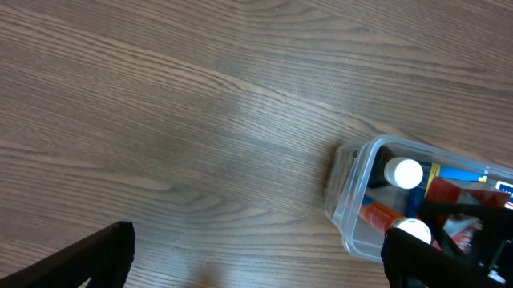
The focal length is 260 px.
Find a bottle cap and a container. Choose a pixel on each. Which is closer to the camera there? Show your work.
Bottle cap: at (403, 168), depth ≈ 25.2 cm
Container: at (346, 189), depth ≈ 28.6 cm
Depths: 25.2 < 28.6
Closer to the camera: bottle cap
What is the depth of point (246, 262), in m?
0.360
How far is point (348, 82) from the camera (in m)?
0.360
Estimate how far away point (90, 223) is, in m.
0.337
